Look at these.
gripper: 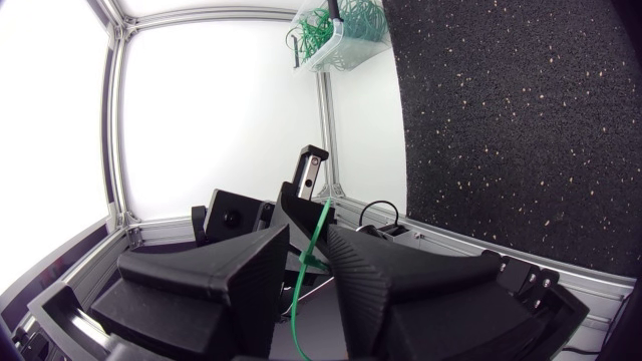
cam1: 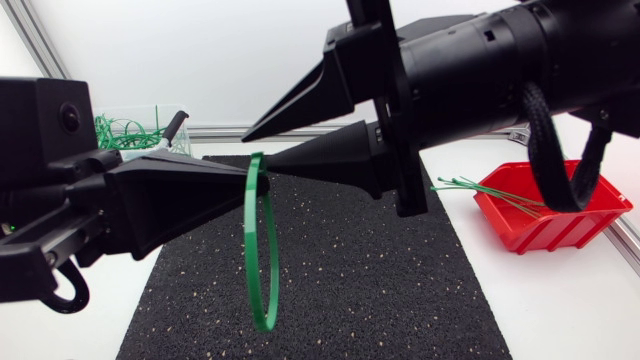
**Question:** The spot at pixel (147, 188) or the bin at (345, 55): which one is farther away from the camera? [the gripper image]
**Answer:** spot at pixel (147, 188)

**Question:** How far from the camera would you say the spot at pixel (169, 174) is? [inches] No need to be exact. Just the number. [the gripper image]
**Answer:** 25

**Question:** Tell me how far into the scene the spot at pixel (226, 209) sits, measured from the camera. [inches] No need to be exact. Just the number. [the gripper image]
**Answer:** 7

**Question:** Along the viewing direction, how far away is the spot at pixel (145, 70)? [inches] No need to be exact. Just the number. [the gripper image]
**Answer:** 22

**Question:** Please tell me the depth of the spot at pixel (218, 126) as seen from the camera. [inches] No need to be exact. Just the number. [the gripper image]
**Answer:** 27

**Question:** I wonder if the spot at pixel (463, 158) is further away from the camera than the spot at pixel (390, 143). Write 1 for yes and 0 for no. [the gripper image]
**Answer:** 0

